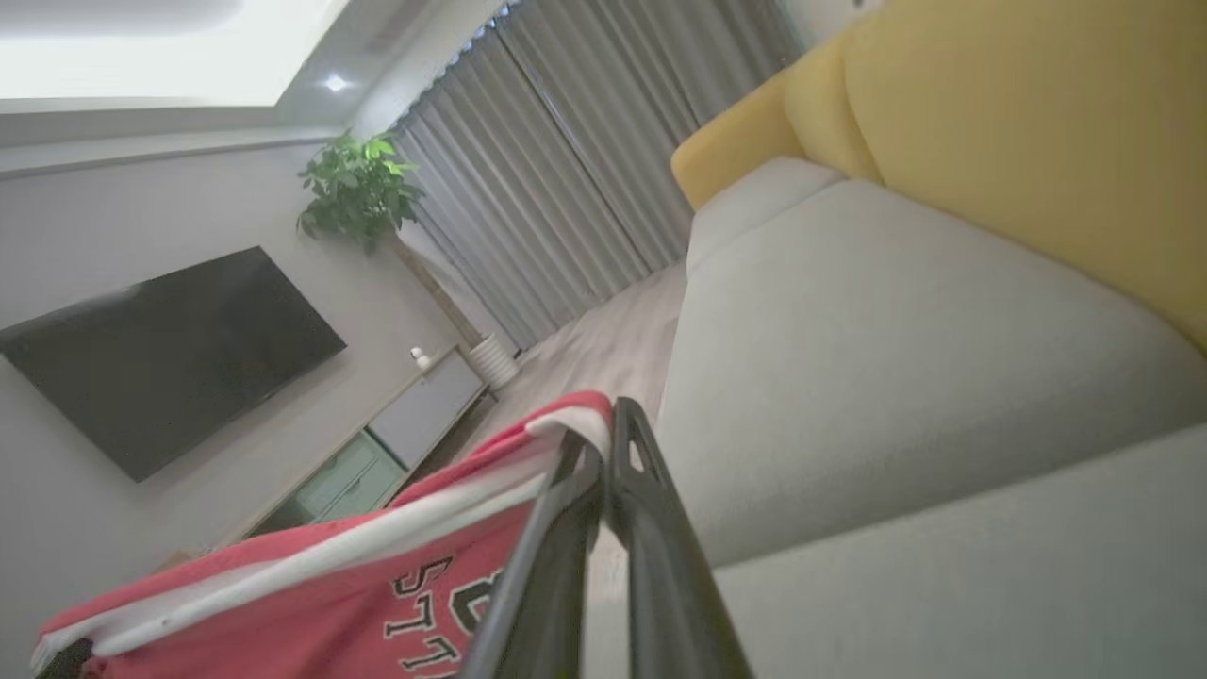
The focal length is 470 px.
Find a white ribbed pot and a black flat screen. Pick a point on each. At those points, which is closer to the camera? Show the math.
White ribbed pot: at (494, 361), depth ≈ 339.9 cm
Black flat screen: at (169, 358), depth ≈ 189.9 cm
Comparison: 189.9 < 339.9
Closer: black flat screen
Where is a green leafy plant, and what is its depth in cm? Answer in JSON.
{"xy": [358, 192], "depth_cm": 288.0}
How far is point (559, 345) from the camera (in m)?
3.488
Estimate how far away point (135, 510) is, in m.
1.670
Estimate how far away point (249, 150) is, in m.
2.713
